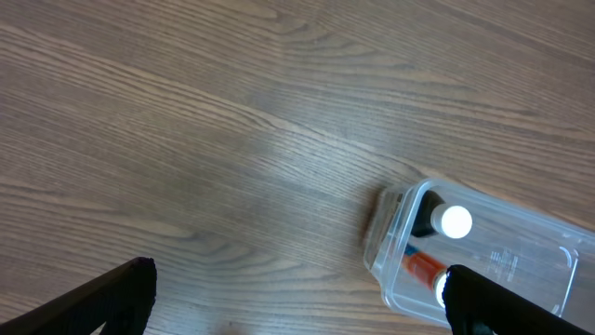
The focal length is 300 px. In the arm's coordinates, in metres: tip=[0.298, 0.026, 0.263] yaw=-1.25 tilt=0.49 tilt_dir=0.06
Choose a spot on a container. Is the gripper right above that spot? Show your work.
Container: pixel (522, 247)
Where the gripper would land: (267, 200)
Gap right in the image ≈ 0.342 m
Gap up in the image ≈ -0.063 m
Image right, in the arm's axes = (cos(yaw), sin(yaw)) = (cos(-1.25), sin(-1.25)) = (0.315, -0.949)
Image up, in the arm's axes = (-sin(yaw), cos(yaw)) = (0.949, 0.315)
Move = gap right · image right + gap up · image up = 0.342 · (0.315, -0.949) + (-0.063) · (0.949, 0.315) = (0.048, -0.344) m
Target = tip + move = (0.298, 0.026) + (0.048, -0.344) = (0.346, -0.318) m
Distance to move = √(0.048² + (-0.344)²) = 0.347 m
Lined up (within 0.02 m)? 0.347 ≥ 0.02, so no
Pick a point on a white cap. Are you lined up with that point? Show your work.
White cap: pixel (451, 219)
Where the gripper would land: (267, 200)
Gap right in the image ≈ 0.160 m
Gap up in the image ≈ -0.007 m
Image right, in the arm's axes = (cos(yaw), sin(yaw)) = (cos(-1.25), sin(-1.25)) = (0.315, -0.949)
Image up, in the arm's axes = (-sin(yaw), cos(yaw)) = (0.949, 0.315)
Move = gap right · image right + gap up · image up = 0.160 · (0.315, -0.949) + (-0.007) · (0.949, 0.315) = (0.044, -0.154) m
Target = tip + move = (0.298, 0.026) + (0.044, -0.154) = (0.342, -0.128) m
Distance to move = √(0.044² + (-0.154)²) = 0.160 m
Lined up (within 0.02 m)? 0.160 ≥ 0.02, so no
